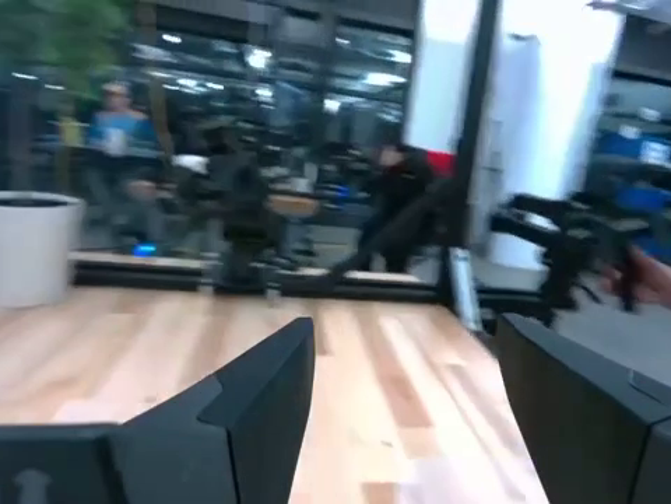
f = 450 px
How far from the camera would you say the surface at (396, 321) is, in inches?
28.1 inches
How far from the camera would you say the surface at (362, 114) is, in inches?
151.7 inches
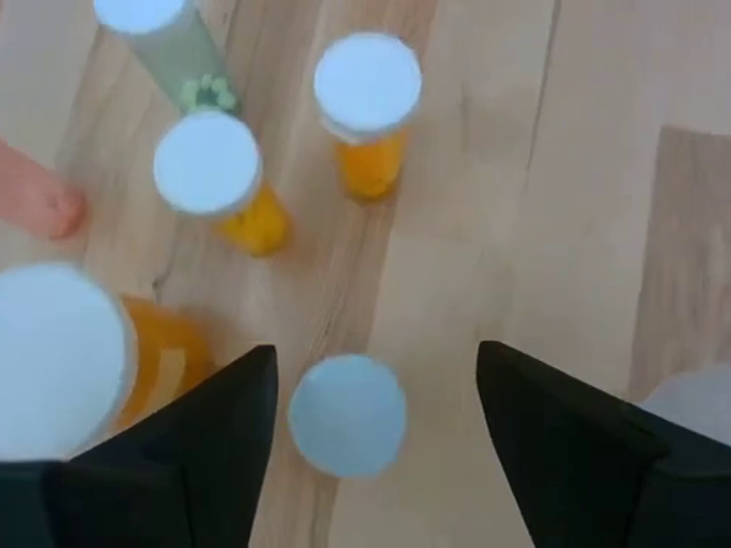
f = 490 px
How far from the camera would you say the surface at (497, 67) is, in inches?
7.4 inches
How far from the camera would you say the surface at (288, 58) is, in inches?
7.4 inches
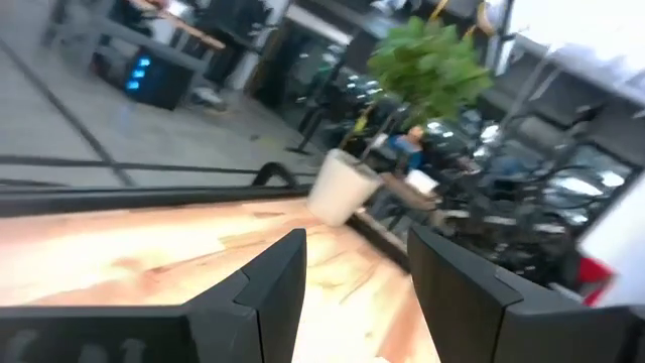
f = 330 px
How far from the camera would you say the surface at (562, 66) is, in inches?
111.5 inches
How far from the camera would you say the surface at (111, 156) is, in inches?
83.9 inches
